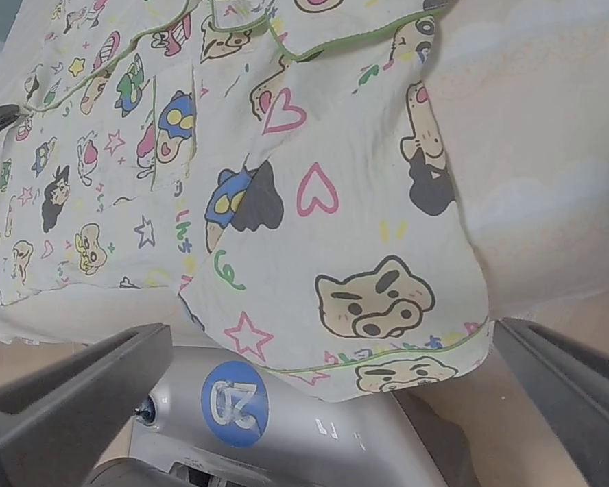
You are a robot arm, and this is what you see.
Compute the depth of pixel 343,414 in camera coordinates. Measure in centimetres.
35.2
Compute the depth of pixel 297,79 in camera coordinates. Measure in centimetres.
15.3
Compute the depth of pixel 260,181 in camera coordinates. Measure in centimetres.
16.3
Compute the depth of pixel 369,62 in camera coordinates. Measure in centimetres.
14.3
Compute the depth of pixel 400,368 in camera coordinates. Measure in centimetres.
17.3
